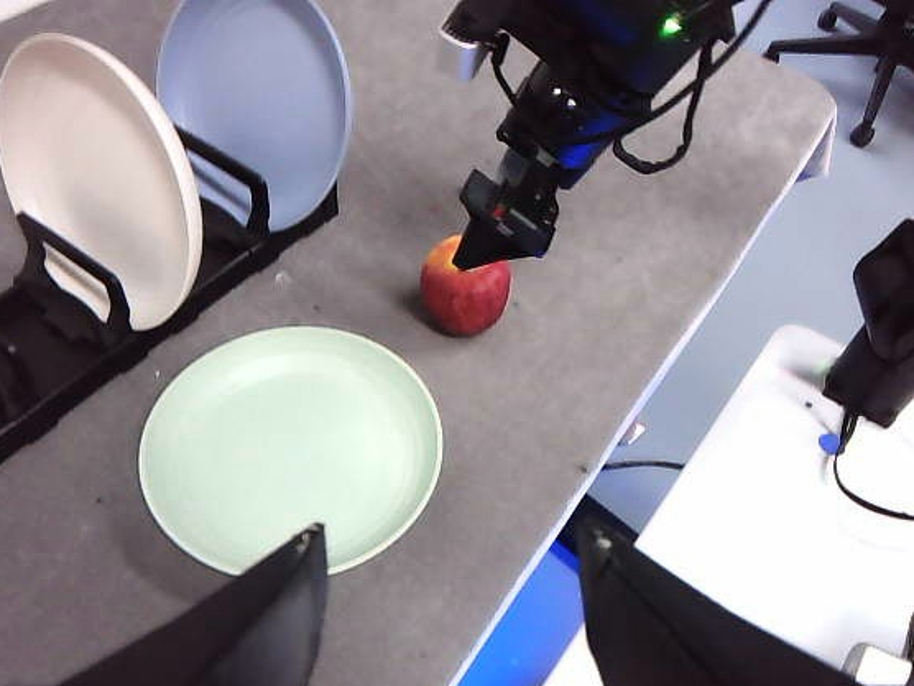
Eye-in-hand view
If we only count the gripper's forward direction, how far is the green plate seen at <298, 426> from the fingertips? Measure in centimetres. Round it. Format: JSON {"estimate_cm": 37}
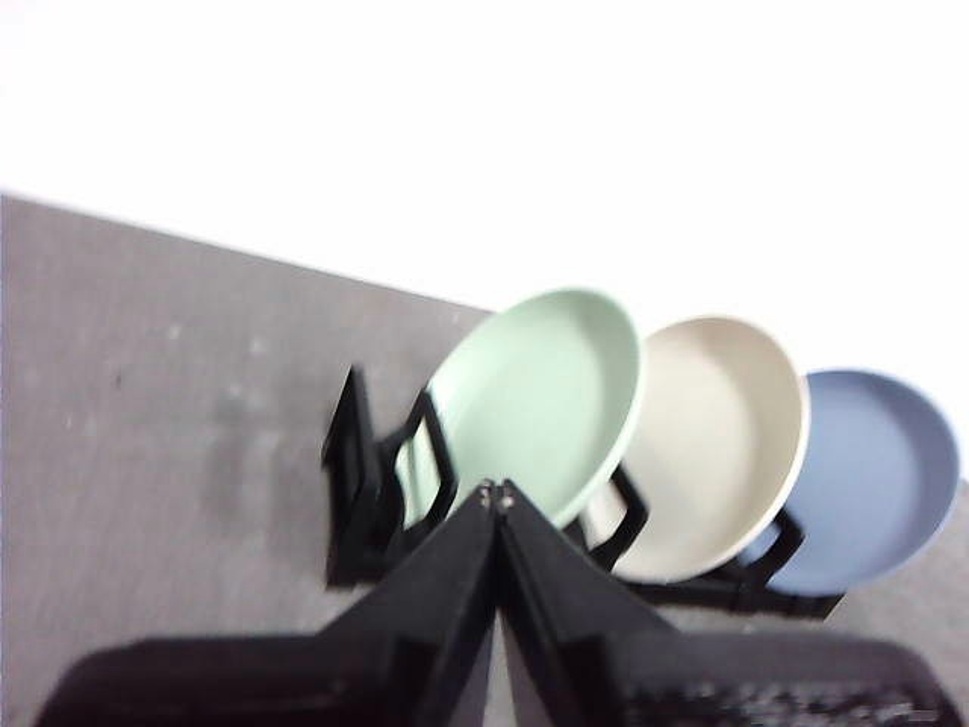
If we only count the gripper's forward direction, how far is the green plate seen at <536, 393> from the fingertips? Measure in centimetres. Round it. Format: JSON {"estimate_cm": 32}
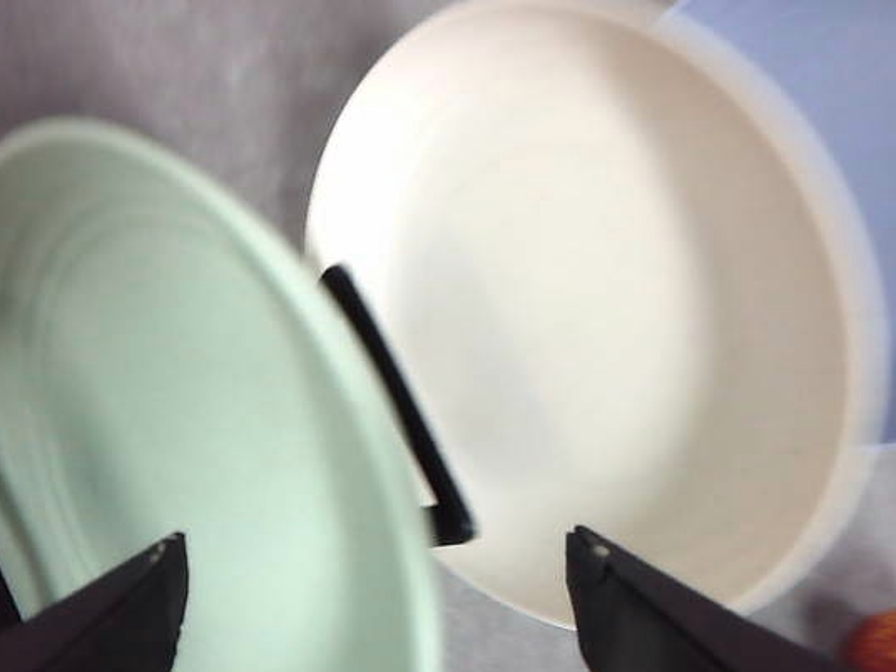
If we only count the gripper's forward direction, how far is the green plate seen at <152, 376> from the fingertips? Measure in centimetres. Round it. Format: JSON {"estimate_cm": 9}
